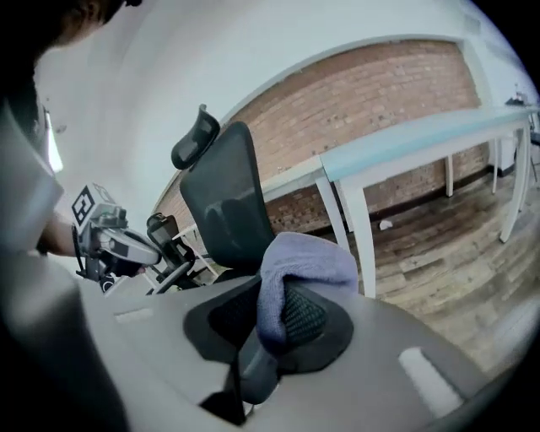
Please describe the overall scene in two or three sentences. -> A fisheye view shows an indoor room with a brick wall, white-legged tables and a wood-look floor. A black chair with a headrest stands near the centre, and a purplish-blue cloth lies across the dark gripper in the foreground. At the left, part of a person is visible beside a device bearing a black-and-white square marker.
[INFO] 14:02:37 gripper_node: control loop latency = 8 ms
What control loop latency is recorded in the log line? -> The recorded control loop latency is 8 ms.
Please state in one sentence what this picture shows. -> The picture is a wide-angle view from a gripper holding a bunched lilac-blue cloth in a room with a black office chair, tables and a brick wall.
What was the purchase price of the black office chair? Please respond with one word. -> Unknown
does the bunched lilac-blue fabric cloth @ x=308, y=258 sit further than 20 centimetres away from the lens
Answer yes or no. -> No.
